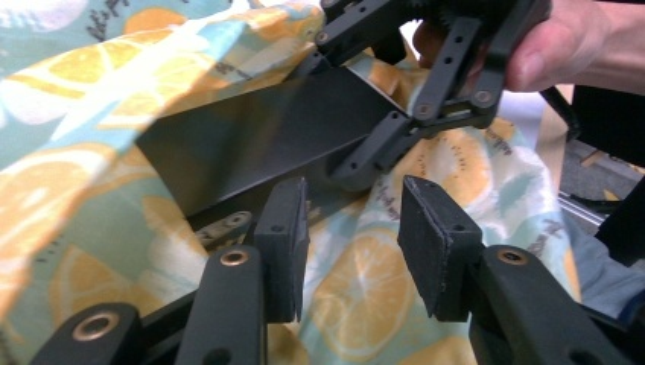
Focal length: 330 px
Tell me: the point at (416, 95) or the point at (390, 128), which is nearer the camera?
The point at (390, 128).

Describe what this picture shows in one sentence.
Black gripper jaws are in the foreground, while a hand at the upper right holds another black gripper mechanism by a dark box-like object on a citrus-patterned cloth.

Based on this photo, what's the distance between the point at (390, 128) and the box located at (259, 143)? Say it as you would aloud.
Six centimetres.

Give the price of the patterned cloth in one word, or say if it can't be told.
Unknown

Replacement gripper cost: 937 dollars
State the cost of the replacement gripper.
The replacement gripper costs 937 dollars.

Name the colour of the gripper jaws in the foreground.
Black

